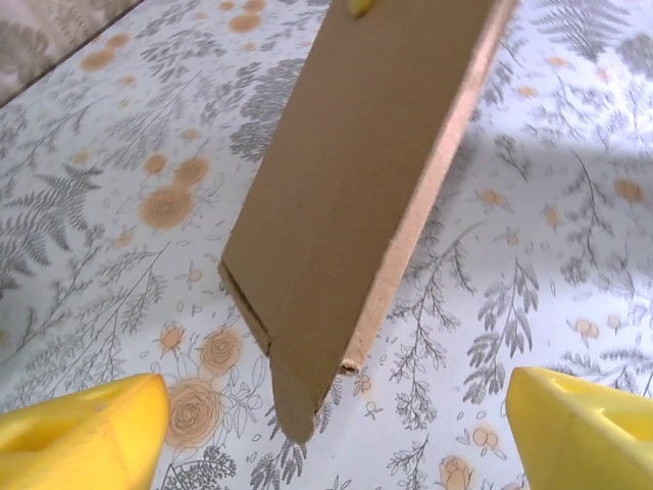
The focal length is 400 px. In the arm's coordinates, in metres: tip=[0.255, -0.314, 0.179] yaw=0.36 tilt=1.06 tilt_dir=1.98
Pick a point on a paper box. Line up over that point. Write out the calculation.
Paper box: at (341, 198)
Where the gripper would land: (364, 466)
Error right in the picture ≈ 0.002 m
Error up in the picture ≈ 0.074 m
Picture right, in the arm's axes = (cos(yaw), sin(yaw)) = (cos(0.36), sin(0.36)) = (0.936, 0.352)
Picture up, in the arm's axes = (-sin(yaw), cos(yaw)) = (-0.352, 0.936)
Move = error right × picture right + error up × picture up = 0.002 × (0.936, 0.352) + 0.074 × (-0.352, 0.936) = (-0.024, 0.070) m
Target = tip + move = (0.255, -0.314) + (-0.024, 0.070) = (0.231, -0.244) m
Distance to move = √((-0.024)² + 0.070²) = 0.074 m
Lined up already (within 0.02 m)? 0.074 ≥ 0.02, so no
